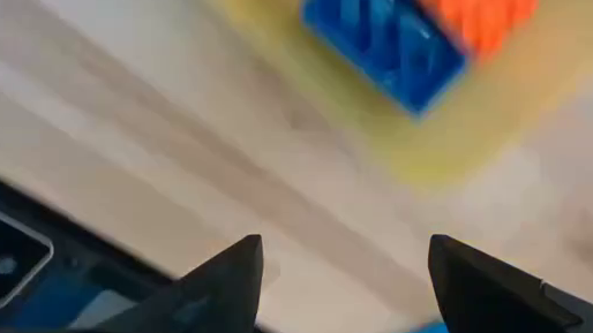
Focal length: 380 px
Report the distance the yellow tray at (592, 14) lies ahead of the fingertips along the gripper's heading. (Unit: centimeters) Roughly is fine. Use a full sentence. Counting only the direction the gripper points, the yellow tray at (592, 14) is ahead of the jaw tips by 8 cm.
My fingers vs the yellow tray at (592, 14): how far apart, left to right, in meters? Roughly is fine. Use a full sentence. The left/right gap between the gripper fingers and the yellow tray at (592, 14) measures 0.11 m right.
